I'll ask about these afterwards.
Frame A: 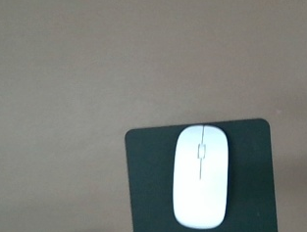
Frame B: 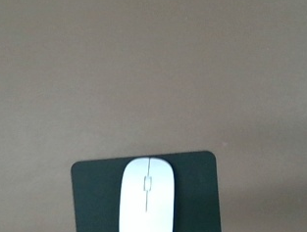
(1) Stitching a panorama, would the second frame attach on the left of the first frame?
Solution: no
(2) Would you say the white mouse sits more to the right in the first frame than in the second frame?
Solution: yes
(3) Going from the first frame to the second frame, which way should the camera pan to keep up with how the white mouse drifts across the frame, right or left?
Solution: left
